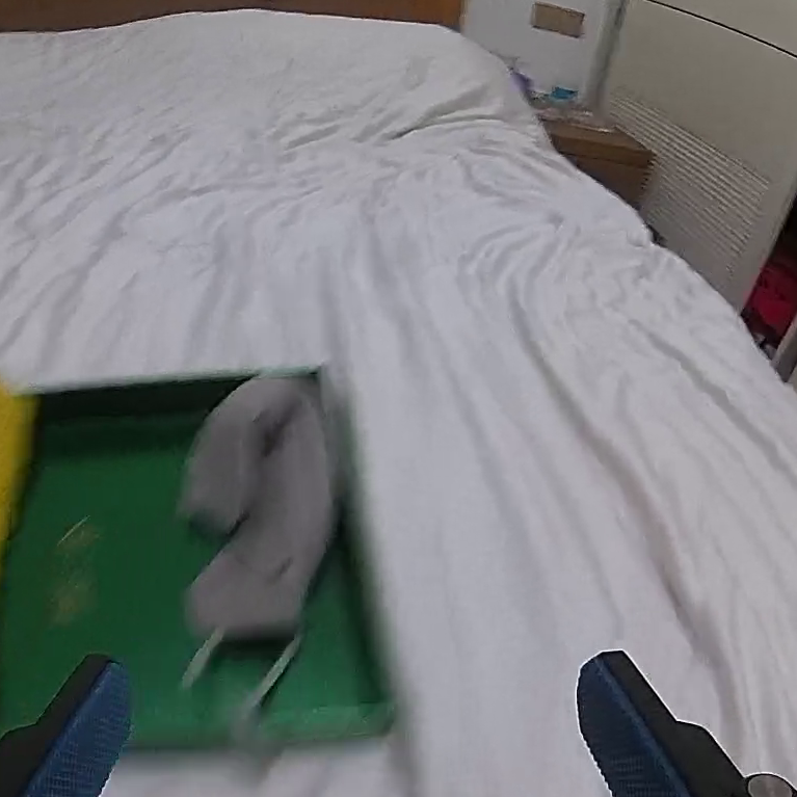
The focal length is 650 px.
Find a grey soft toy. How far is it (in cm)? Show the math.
Pixel: (262, 503)
Edges: (202, 527), (336, 527)
Span in pixels = 336 - 202 = 134 px
Actual span ≈ 6.0 cm
Distance = focal length · actual span / span in pixels = 650 · 6.0 / 134 = 29.1 cm
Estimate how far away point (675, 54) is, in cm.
98.4
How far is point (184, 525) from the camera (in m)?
0.28
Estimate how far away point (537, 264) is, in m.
0.51
